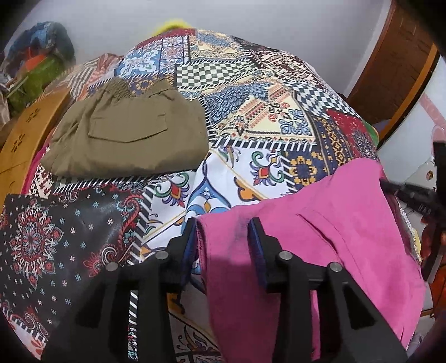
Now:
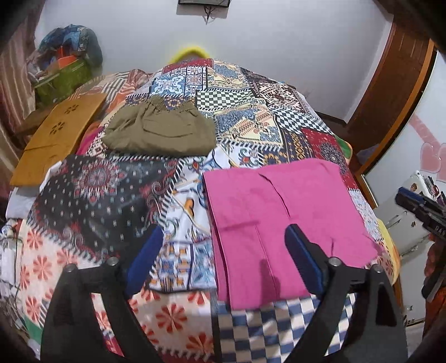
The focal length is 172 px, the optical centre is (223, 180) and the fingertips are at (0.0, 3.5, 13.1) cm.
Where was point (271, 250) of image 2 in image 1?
out of view
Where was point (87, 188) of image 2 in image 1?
[23, 260]
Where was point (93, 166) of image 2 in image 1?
[25, 218]
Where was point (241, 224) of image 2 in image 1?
out of view
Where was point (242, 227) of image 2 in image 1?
out of view
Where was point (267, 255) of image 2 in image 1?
out of view
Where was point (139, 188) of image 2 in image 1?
[83, 262]
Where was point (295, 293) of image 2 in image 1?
out of view
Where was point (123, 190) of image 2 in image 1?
[62, 265]
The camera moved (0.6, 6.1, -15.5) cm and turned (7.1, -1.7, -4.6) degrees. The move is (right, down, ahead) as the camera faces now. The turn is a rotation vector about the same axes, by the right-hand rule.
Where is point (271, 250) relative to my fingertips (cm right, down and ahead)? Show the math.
In image 1: out of view, so can't triangulate
Estimated depth ≈ 17.0 cm
Right of the camera ≈ 5.1 cm
Down from the camera ≈ 7.6 cm
Offset = (right, down, depth) − fingertips = (5.1, 7.6, 17.0) − (0.0, 3.5, 13.1) = (5.1, 4.1, 3.9) cm
If I closed now, would that point be between the fingertips? no
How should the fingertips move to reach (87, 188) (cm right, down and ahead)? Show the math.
In image 1: (23, 260)
Lens distortion: too large to triangulate
Estimated depth ≈ 21.5 cm
Right of the camera ≈ -22.4 cm
Down from the camera ≈ 1.4 cm
Offset = (right, down, depth) − fingertips = (-22.4, 1.4, 21.5) − (0.0, 3.5, 13.1) = (-22.4, -2.1, 8.4) cm
If I closed now, would that point be between the fingertips? no
